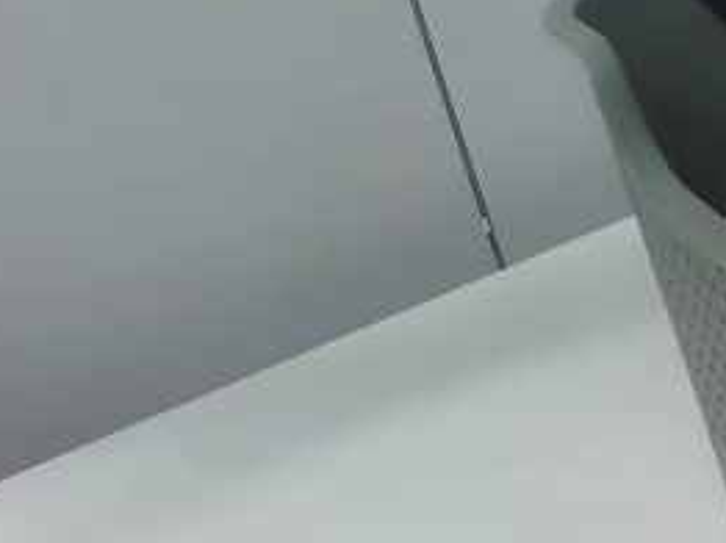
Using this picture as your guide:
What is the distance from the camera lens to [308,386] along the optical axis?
767 millimetres

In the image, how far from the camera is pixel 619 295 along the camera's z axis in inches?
29.45

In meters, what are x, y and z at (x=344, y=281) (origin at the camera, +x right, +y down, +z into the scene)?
(-0.010, 0.005, 0.903)

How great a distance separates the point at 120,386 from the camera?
920 mm

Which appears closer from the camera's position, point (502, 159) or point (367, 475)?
point (367, 475)

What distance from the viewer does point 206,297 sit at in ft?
2.959

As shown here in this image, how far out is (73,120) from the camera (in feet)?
2.811

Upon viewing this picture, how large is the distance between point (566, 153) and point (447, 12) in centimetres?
10.1

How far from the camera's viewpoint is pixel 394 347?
0.777 meters

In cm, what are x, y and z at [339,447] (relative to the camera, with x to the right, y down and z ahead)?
(-1.0, 7.4, 70.9)

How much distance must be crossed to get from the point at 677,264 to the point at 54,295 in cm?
48.6

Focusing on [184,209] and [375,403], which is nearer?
[375,403]

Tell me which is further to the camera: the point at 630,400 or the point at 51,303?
the point at 51,303

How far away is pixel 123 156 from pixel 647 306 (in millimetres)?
290

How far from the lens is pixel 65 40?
839mm

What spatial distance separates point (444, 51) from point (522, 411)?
241mm

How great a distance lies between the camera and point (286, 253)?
2.935 ft

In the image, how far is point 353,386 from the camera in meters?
0.753

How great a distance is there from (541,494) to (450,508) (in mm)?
35

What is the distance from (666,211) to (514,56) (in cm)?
43.0

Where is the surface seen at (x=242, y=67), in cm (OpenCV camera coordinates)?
(-6.2, -10.4, 85.3)
